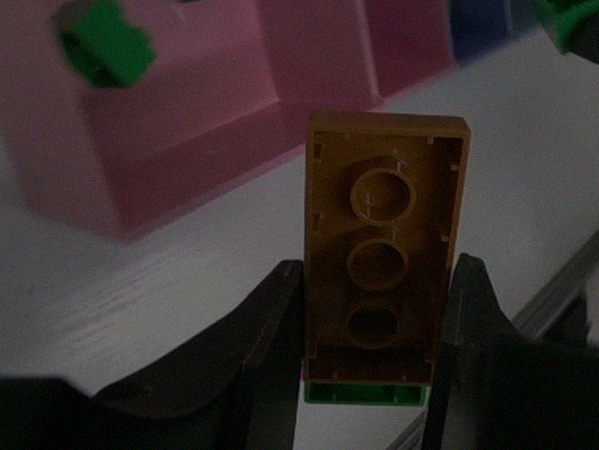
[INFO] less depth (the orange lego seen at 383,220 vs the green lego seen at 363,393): the orange lego
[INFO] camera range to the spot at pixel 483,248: 54.8 centimetres
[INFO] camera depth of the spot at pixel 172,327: 32.3 centimetres
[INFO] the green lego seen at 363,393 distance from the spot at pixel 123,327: 18.0 centimetres
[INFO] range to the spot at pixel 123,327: 30.4 centimetres
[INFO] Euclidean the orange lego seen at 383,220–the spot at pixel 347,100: 20.5 centimetres
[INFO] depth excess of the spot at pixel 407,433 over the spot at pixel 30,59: 29.4 centimetres
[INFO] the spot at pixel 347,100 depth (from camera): 32.1 centimetres
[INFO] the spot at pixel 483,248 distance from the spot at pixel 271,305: 46.5 centimetres
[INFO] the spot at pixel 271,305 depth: 11.7 centimetres
